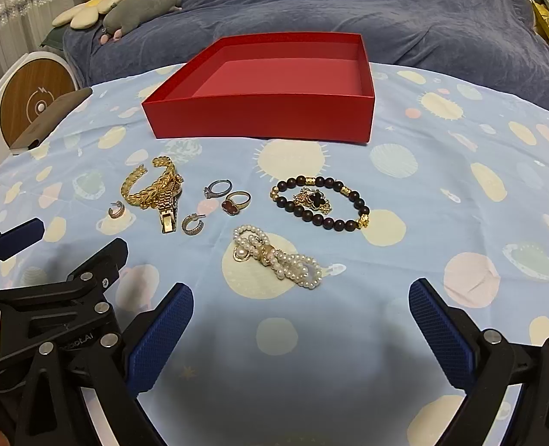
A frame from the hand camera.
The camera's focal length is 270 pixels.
Q: Need depth of the point at [374, 386] from the camera.
A: about 12.1 cm
Q: Need depth of the point at [153, 403] from the camera.
A: about 12.4 cm
Q: Need depth of the point at [462, 173] from the camera.
A: about 20.3 cm
Q: Need depth of the point at [113, 14] from the camera.
A: about 75.7 cm
